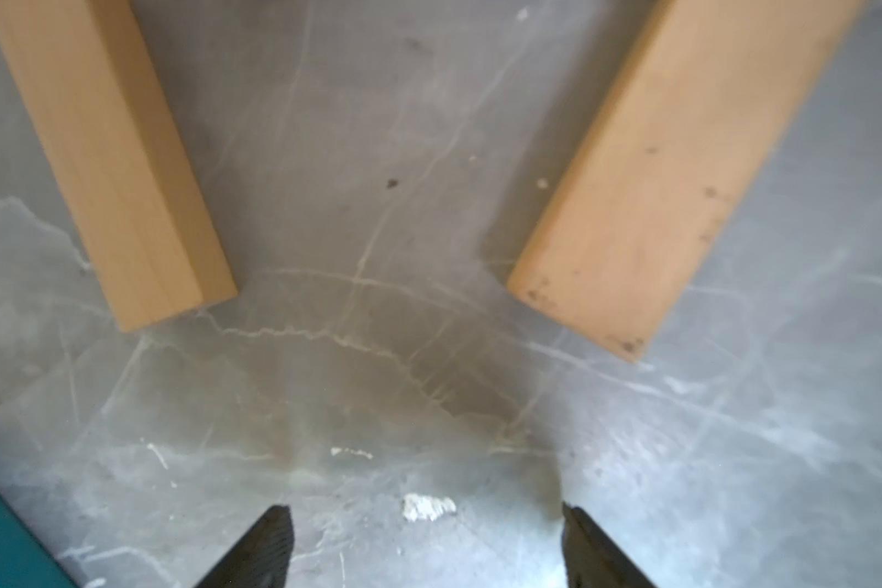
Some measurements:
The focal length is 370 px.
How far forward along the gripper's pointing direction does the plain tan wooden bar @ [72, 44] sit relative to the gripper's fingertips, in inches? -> 1.4
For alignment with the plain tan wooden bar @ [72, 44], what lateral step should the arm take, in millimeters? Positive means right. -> -76
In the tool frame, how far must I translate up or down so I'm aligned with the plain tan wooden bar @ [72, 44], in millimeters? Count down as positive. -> -102
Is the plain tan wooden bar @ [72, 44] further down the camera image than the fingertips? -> no
